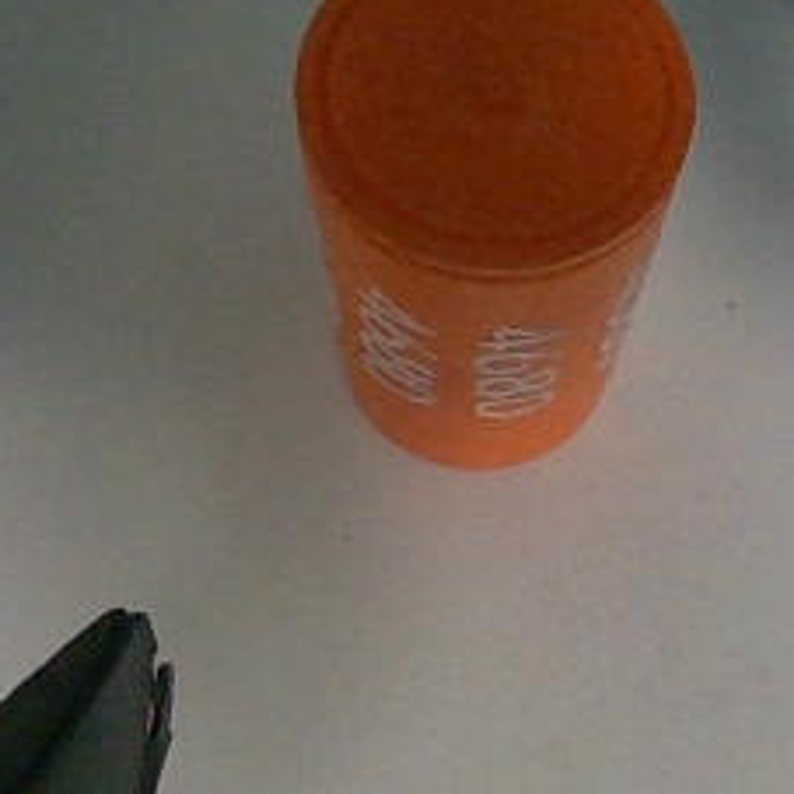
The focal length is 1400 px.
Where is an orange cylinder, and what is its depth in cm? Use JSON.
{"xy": [491, 92], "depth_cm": 16.1}
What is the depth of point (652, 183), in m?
0.158
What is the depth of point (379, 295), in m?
0.170
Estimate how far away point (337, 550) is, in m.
0.219
